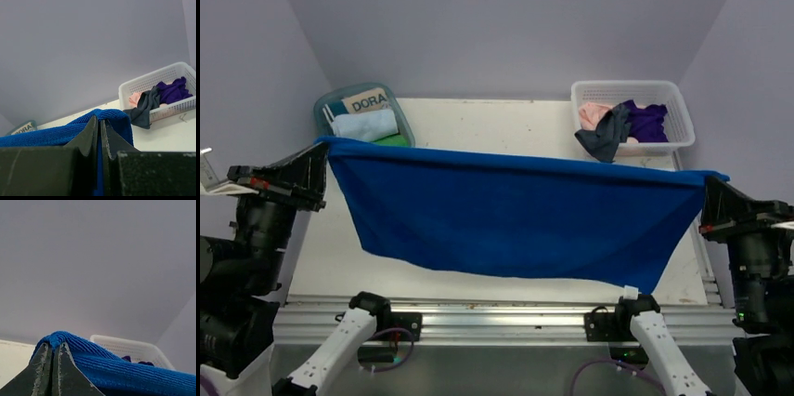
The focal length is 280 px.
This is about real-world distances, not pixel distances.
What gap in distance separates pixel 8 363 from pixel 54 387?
817 mm

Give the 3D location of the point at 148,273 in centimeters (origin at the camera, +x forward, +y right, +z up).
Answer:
(98.9, 17.1, 8.4)

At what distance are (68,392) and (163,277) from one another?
97.6cm

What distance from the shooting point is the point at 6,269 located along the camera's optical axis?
79.2 centimetres

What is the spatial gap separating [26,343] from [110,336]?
12.29 inches

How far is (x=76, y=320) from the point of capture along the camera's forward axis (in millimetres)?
998

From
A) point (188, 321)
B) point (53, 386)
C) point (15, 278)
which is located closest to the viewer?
point (53, 386)

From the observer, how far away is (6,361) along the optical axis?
841mm

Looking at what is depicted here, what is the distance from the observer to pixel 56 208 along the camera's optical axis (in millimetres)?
744

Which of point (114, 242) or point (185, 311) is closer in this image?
point (114, 242)

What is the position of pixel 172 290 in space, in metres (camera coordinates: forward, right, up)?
(1.084, 0.278, 0.027)

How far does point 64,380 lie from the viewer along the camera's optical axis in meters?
0.091

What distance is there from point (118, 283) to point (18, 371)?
433 mm

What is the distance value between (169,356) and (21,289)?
679 millimetres

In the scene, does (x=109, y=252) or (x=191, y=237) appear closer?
(x=109, y=252)

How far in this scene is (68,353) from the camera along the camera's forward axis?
0.124 m

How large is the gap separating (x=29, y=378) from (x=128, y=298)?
94.3cm

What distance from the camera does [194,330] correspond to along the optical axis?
1.112m

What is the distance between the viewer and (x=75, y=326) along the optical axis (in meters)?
1.017

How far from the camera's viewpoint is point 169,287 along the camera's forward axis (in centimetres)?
106.4

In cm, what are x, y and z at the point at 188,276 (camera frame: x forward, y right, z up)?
(106.3, 33.0, 7.9)

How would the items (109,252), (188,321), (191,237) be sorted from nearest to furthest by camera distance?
(109,252)
(191,237)
(188,321)

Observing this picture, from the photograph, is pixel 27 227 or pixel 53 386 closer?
pixel 53 386
